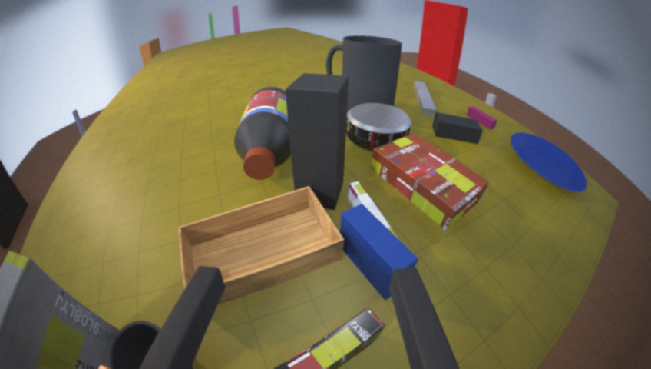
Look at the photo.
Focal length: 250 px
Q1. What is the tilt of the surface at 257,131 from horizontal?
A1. 36 degrees.

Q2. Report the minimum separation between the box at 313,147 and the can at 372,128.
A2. 67 millimetres.

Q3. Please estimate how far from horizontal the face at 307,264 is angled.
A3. 90 degrees.

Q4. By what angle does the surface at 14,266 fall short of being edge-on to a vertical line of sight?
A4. 90 degrees.

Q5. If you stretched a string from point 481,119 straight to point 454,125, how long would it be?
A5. 114 millimetres.

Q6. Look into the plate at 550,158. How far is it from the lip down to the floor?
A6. 10 millimetres.

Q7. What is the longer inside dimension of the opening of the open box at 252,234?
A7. 115 millimetres.

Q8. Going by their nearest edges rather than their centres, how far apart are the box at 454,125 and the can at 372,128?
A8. 49 millimetres.

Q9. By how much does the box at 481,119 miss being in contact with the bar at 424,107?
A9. 71 millimetres.

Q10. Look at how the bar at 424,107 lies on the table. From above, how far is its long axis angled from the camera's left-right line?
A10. 78 degrees.

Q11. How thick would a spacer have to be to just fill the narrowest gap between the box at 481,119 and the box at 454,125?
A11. 55 millimetres.

